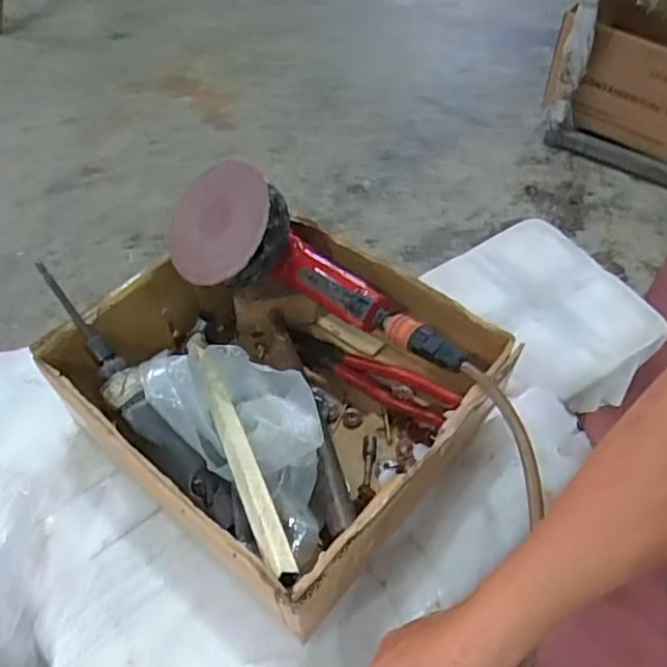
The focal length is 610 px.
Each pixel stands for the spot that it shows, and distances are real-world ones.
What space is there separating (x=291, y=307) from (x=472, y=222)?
1.287m

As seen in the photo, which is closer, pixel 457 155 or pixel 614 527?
pixel 614 527

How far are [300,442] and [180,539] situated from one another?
0.153 meters

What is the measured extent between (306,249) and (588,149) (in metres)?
1.597

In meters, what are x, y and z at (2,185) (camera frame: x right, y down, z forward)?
(-1.018, -0.454, 1.877)

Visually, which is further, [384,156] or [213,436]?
[384,156]

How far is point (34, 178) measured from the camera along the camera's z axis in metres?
1.915

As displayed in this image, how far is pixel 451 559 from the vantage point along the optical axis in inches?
20.89

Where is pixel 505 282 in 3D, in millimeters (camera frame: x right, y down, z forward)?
(271, -81, 959)

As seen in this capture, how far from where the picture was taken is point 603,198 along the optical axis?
183.8 cm

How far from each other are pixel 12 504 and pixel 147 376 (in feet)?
0.478

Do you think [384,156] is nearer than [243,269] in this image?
No

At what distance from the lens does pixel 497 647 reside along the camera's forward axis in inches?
14.42

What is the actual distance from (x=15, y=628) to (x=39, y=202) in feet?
5.719

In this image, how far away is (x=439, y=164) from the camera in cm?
191.2

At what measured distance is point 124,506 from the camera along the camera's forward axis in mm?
552

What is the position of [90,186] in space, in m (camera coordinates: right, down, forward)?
(-0.795, -0.480, 1.996)

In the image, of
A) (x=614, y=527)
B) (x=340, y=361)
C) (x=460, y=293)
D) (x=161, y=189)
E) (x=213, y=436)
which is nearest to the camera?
(x=614, y=527)

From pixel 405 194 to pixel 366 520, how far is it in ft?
5.158

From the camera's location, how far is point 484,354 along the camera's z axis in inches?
21.09

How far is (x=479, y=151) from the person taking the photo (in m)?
1.935

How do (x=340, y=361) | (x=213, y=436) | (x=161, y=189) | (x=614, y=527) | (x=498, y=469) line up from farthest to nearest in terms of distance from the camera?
(x=161, y=189)
(x=340, y=361)
(x=498, y=469)
(x=213, y=436)
(x=614, y=527)

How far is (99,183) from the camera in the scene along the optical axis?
6.570 ft
